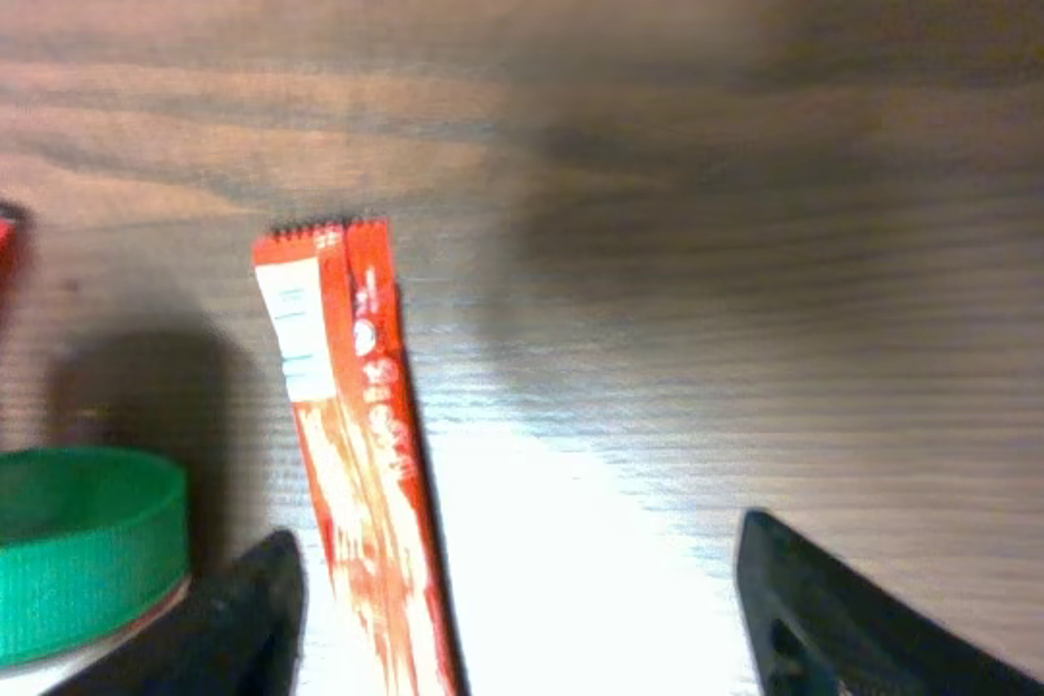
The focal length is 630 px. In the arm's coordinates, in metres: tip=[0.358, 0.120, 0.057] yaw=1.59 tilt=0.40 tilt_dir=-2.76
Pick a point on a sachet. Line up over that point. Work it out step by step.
Sachet: pixel (358, 464)
Where the gripper would land: (543, 472)
Error right in the image ≈ -0.045 m
Error up in the image ≈ 0.001 m
Image right, in the arm's axes = (cos(yaw), sin(yaw)) = (cos(1.59), sin(1.59)) = (-0.019, 1.000)
Image up, in the arm's axes = (-sin(yaw), cos(yaw)) = (-1.000, -0.019)
Move = error right × image right + error up × image up = -0.045 × (-0.019, 1.000) + 0.001 × (-1.000, -0.019) = (0.000, -0.045) m
Goal = tip + move = (0.358, 0.120) + (0.000, -0.045) = (0.358, 0.075) m
Distance to move = √(0.000² + (-0.045)²) = 0.045 m
Lined up before the move (within 0.02 m)? 0.045 ≥ 0.02, so no
